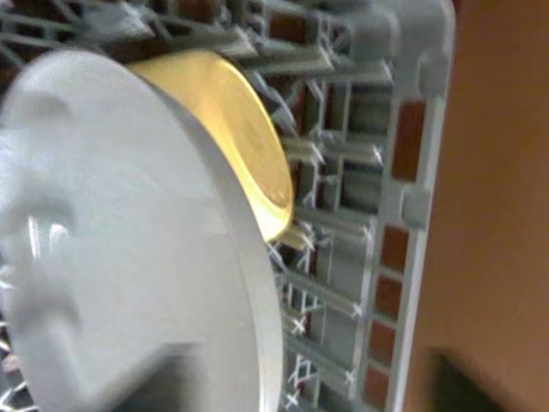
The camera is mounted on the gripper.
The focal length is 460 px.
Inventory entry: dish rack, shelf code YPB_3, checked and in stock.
<question>Range to the spot at pixel (299, 265) in centimetres? Round it. Number only.</question>
<answer>40</answer>
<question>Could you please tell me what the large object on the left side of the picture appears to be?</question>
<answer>A grey plate</answer>
<question>What depth would a depth sensor at the camera report for the spot at pixel (473, 23) in centimetres? Round it. Number only.</question>
<answer>47</answer>
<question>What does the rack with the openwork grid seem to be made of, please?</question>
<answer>Grey plastic</answer>
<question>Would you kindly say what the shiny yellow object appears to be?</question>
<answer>It appears to be a yellow bowl or cup.</answer>
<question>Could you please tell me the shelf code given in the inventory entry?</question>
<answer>YPB_3</answer>
<question>Based on this photo, what's the distance between the spot at pixel (490, 297) and the yellow bowl at (233, 131) in centimetres? Round it. Number only.</question>
<answer>34</answer>
<question>What's the depth to the yellow bowl at (233, 131) in centimetres? Round it. Number only.</question>
<answer>24</answer>
